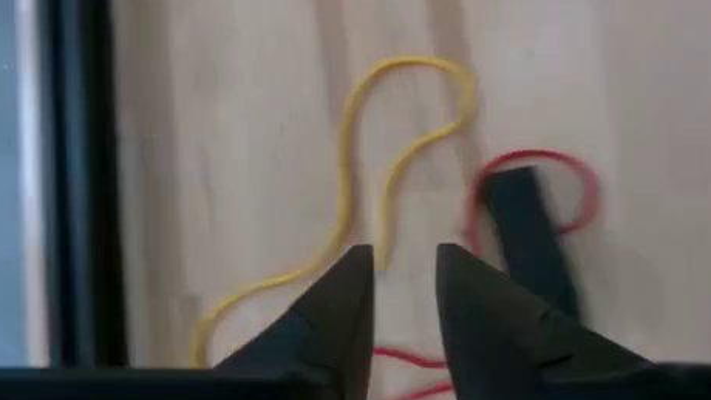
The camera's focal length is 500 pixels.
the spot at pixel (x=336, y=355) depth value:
6.1 cm.
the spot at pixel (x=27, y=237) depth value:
18.9 cm.
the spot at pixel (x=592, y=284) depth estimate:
16.6 cm.
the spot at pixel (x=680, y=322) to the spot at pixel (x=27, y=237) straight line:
23.2 cm.
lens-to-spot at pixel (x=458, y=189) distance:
17.6 cm.
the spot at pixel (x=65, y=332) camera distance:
18.1 cm.
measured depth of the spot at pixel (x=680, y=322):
16.1 cm.
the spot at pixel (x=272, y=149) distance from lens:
18.9 cm.
